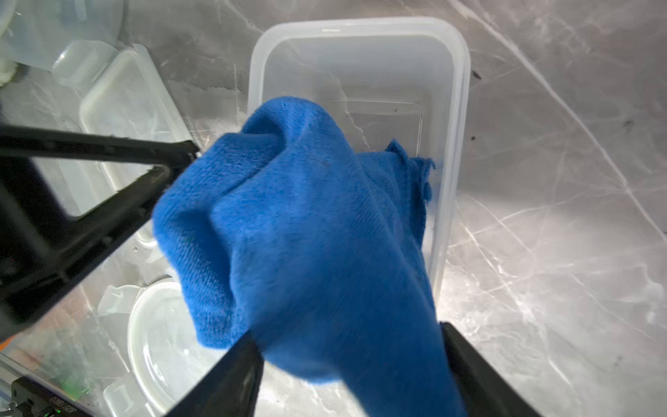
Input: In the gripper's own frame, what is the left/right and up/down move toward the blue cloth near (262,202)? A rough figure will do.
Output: About 3 cm to the left and 5 cm up.
